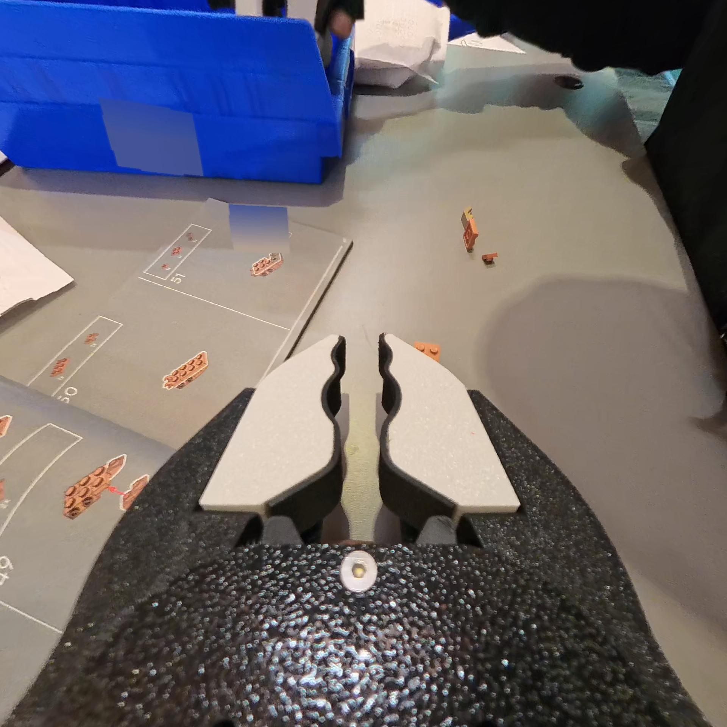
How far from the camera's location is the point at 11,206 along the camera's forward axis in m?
0.242

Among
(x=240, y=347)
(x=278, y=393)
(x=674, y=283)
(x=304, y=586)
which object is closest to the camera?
(x=304, y=586)

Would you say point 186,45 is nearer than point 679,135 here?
Yes

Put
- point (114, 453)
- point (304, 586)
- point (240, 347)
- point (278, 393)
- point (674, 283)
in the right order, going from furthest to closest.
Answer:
point (674, 283), point (240, 347), point (114, 453), point (278, 393), point (304, 586)

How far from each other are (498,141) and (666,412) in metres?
0.291

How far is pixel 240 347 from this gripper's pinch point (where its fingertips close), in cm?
8.6

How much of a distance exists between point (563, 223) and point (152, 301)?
1.054ft

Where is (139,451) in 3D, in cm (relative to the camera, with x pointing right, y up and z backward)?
(-9.6, -3.8, -13.1)

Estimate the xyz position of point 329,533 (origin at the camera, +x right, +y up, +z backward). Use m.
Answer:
(-0.016, -0.081, -0.145)

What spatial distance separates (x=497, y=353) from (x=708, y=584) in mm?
141

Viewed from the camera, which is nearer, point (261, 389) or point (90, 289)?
point (261, 389)

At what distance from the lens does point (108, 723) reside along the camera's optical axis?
0.117 ft

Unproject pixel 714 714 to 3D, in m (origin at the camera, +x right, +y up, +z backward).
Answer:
(0.138, -0.138, -0.120)

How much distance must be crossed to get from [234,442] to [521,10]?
1.435 feet

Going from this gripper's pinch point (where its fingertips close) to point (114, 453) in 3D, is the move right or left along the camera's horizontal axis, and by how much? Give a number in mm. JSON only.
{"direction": "left", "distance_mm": 103}

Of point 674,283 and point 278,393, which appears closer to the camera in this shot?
point 278,393

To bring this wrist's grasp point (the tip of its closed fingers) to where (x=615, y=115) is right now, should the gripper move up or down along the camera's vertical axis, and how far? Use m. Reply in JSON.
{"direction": "up", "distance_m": 0.271}

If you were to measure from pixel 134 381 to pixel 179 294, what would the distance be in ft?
0.213

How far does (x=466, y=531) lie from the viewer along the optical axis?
2.40 inches

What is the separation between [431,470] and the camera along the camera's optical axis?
0.228 feet

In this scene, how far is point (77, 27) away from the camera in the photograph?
0.178m

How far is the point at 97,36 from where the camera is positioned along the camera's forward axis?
0.596 feet

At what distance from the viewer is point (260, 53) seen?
0.606 feet

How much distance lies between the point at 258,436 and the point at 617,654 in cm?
7.5

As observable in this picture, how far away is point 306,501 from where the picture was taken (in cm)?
6.8

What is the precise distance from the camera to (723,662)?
128 mm

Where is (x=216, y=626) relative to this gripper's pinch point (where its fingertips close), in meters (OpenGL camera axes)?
(-0.020, -0.048, 0.100)
